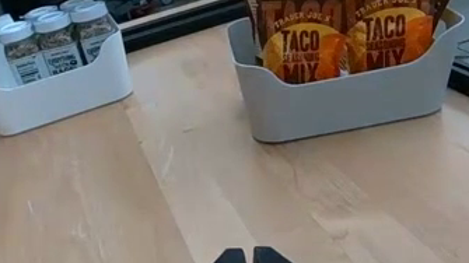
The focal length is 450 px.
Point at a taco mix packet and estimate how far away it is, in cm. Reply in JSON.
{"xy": [350, 25], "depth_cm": 38.9}
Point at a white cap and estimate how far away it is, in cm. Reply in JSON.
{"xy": [86, 11], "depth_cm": 54.0}
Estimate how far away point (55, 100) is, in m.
0.551
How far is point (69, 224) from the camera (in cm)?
38.7
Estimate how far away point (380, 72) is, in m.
0.379
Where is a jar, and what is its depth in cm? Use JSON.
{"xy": [58, 46], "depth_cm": 55.0}
